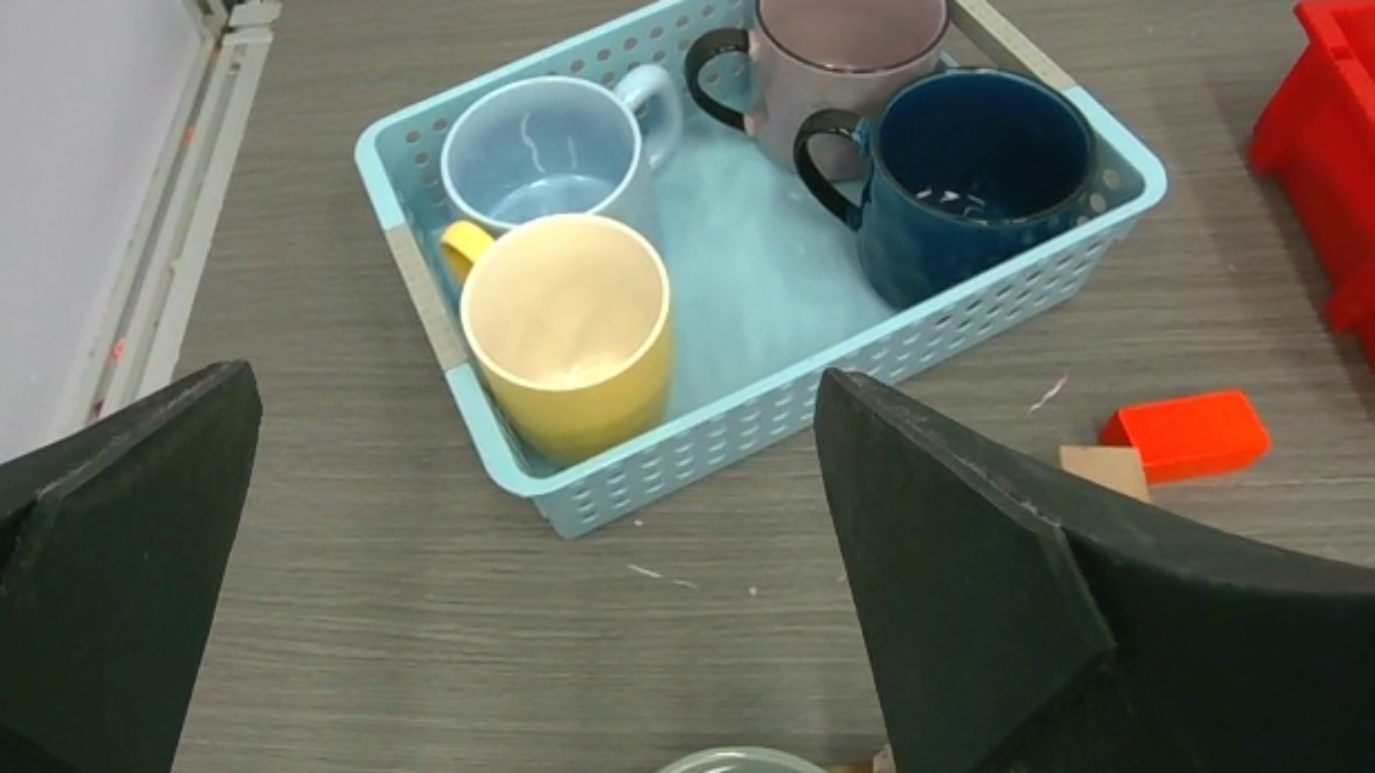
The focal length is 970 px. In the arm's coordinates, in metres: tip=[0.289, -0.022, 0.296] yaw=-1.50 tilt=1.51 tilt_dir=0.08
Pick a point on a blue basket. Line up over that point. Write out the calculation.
Blue basket: at (765, 424)
Where the gripper would land: (642, 741)
Gap right in the image ≈ 0.060 m
Gap up in the image ≈ 0.112 m
Image right, in the arm's axes = (cos(yaw), sin(yaw)) = (cos(-1.50), sin(-1.50)) = (0.071, -0.997)
Image up, in the arm's axes = (-sin(yaw), cos(yaw)) = (0.997, 0.071)
Move = gap right × image right + gap up × image up = 0.060 × (0.071, -0.997) + 0.112 × (0.997, 0.071) = (0.116, -0.052) m
New position = tip + move = (0.289, -0.022) + (0.116, -0.052) = (0.405, -0.074) m
Length of the move = √(0.116² + (-0.052)²) = 0.127 m
Lined up before the move (within 0.02 m)? 0.127 ≥ 0.02, so no
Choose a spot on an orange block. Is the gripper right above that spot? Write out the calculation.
Orange block: at (1184, 433)
Where the gripper would land: (642, 741)
Gap right in the image ≈ 0.225 m
Gap up in the image ≈ 0.100 m
Image right, in the arm's axes = (cos(yaw), sin(yaw)) = (cos(-1.50), sin(-1.50)) = (0.071, -0.997)
Image up, in the arm's axes = (-sin(yaw), cos(yaw)) = (0.997, 0.071)
Move = gap right × image right + gap up × image up = 0.225 × (0.071, -0.997) + 0.100 × (0.997, 0.071) = (0.116, -0.217) m
New position = tip + move = (0.289, -0.022) + (0.116, -0.217) = (0.405, -0.239) m
Length of the move = √(0.116² + (-0.217)²) = 0.246 m
Lined up (within 0.02 m)? 0.246 ≥ 0.02, so no
